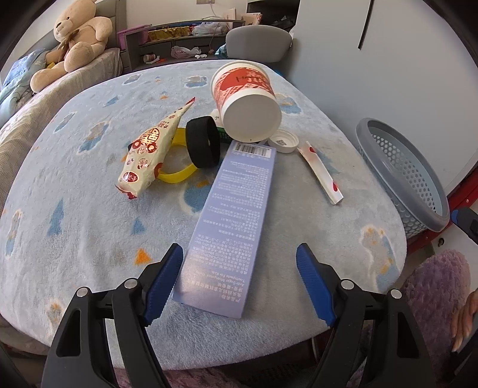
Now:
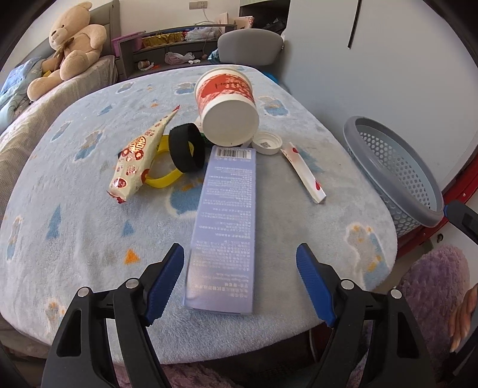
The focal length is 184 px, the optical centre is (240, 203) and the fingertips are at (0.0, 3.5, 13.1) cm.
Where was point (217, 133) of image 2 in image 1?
[237, 128]
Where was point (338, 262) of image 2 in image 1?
[354, 264]
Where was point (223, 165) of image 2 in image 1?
[239, 161]
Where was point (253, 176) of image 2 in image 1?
[269, 175]
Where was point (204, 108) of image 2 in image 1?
[226, 101]
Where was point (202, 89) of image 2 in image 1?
[221, 82]
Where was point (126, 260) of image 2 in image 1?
[137, 261]
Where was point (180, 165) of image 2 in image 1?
[196, 160]
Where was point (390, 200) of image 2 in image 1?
[400, 203]
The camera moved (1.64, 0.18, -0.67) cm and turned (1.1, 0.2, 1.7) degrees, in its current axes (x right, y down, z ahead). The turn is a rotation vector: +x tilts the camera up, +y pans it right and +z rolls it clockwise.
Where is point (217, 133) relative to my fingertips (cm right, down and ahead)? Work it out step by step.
Same point in image 1: (237, 128)
Lens distortion: too large to triangulate
Depth by eye: about 16.0 cm
Right of the camera: about -2.1 cm
Down from the camera: about -6.5 cm
From the fingertips = (right, down, depth) - fingertips = (-2.1, -6.5, 16.0) - (0.0, 3.5, 13.1) = (-2.1, -10.0, 2.9) cm
Between the fingers? no
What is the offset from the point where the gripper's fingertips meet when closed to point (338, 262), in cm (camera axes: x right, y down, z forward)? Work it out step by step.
Same point in image 1: (354, 264)
Lens distortion: too large to triangulate
Depth by eye: about 14.9 cm
Right of the camera: about 9.3 cm
Down from the camera: about 5.5 cm
From the fingertips = (right, down, depth) - fingertips = (9.3, 5.5, 14.9) - (0.0, 3.5, 13.1) = (9.3, 2.0, 1.8) cm
Between the fingers? no
